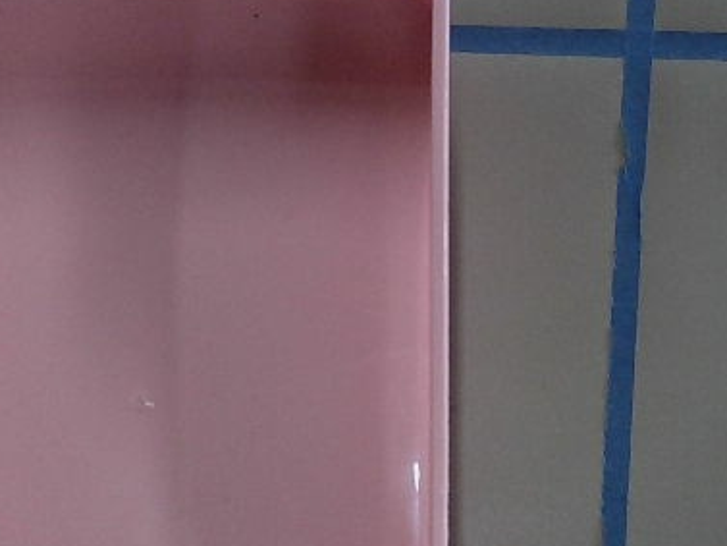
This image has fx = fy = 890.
- In this picture, how far from the camera is the spot at pixel column 679, row 465, in cm? Return JSON.
- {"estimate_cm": 33.1}
- The spot at pixel column 591, row 452: less than 80 cm from camera? Return JSON.
- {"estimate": true}
- Need depth of the spot at pixel column 286, row 375 from the camera. (in cm) Return JSON.
- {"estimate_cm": 34.9}
- camera to the spot at pixel column 27, row 49 distance pls
(in cm) Return JSON.
- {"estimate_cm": 35.1}
- What's the z-distance of the spot at pixel column 70, row 16 from the camera, in cm? Return JSON.
- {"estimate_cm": 34.7}
